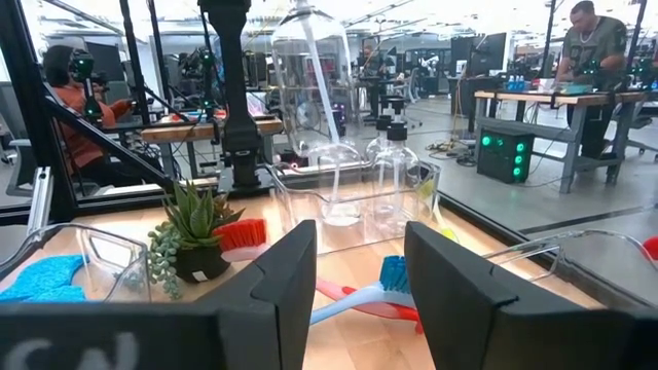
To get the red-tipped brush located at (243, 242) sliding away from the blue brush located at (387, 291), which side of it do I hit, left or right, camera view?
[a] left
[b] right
b
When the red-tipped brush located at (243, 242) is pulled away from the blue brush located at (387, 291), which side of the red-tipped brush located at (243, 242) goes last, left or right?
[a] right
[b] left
a
